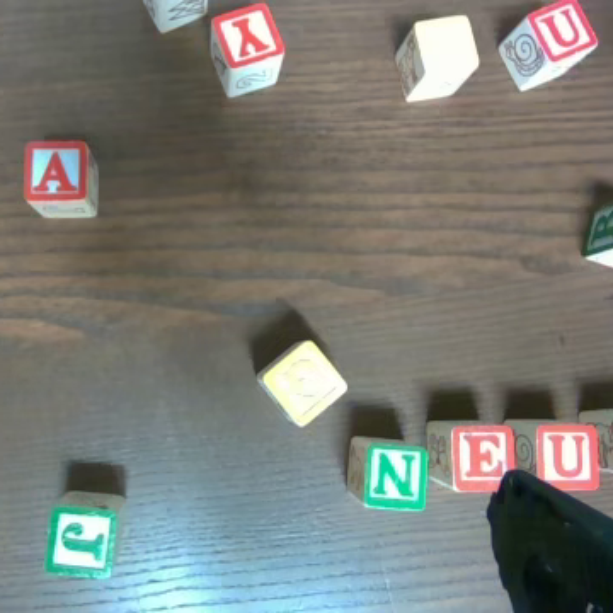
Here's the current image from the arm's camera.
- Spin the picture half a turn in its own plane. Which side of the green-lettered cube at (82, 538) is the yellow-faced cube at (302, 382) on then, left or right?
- left
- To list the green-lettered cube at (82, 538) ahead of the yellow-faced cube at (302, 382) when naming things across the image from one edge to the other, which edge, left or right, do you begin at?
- left
